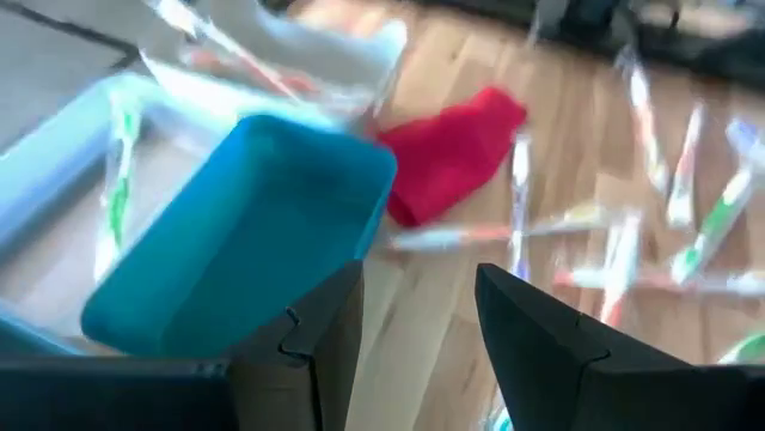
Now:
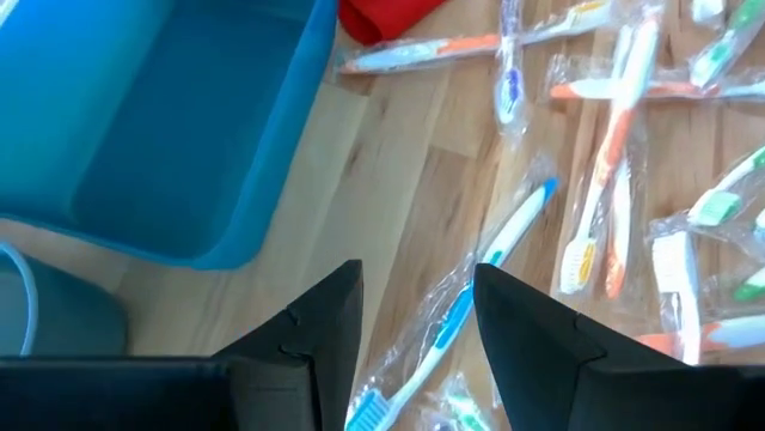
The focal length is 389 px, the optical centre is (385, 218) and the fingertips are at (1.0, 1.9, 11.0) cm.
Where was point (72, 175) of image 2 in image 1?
[170, 309]
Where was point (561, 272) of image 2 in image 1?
out of view
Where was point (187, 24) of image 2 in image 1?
[273, 198]
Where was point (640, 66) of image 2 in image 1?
[627, 260]
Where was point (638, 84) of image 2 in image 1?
[627, 274]
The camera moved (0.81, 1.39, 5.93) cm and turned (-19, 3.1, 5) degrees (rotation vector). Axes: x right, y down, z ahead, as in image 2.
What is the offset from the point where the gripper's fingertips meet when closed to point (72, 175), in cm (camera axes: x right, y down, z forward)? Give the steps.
In image 1: (170, 309)
Lens distortion: small
With the camera's turn undone = (170, 309) rotated by (19, -3.1, -5) degrees = (152, 198)
Disparity in x = 152 − 72 = 80 px
Pixels from centre = 152 − 385 = -233 px
Depth = (focal length × move right − pixels from centre × move ahead) ÷ disparity = (389 × 0.81 − (-233) × 5.93) ÷ 80 = (315.09 − (-1381.69)) ÷ 80 = 1696.78 ÷ 80 = 21.2 cm
Right of the camera ≈ -17.3 cm
Down from the camera ≈ -2.4 cm
From the fingertips = (right, down, depth) − fingertips = (-17.3, -2.4, 21.2) − (1.0, 1.9, 11.0) = (-18.3, -4.3, 10.2) cm
Would the fingertips close on that exact spot? no
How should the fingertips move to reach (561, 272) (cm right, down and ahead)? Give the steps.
In image 1: out of view, so can't triangulate
Depth by eye ≈ 21.6 cm
Right of the camera = (x − centre x) × depth ÷ focal length = (561 − 385) × 21.6 ÷ 389 = 9.8 cm
Down from the camera = (y − centre y) × depth ÷ focal length = (272 − 218) × 21.6 ÷ 389 = 3.0 cm
From the fingertips = (right, down, depth) − fingertips = (9.8, 3.0, 21.6) − (1.0, 1.9, 11.0) = (8.8, 1.1, 10.6) cm
Would the fingertips close on that exact spot? no
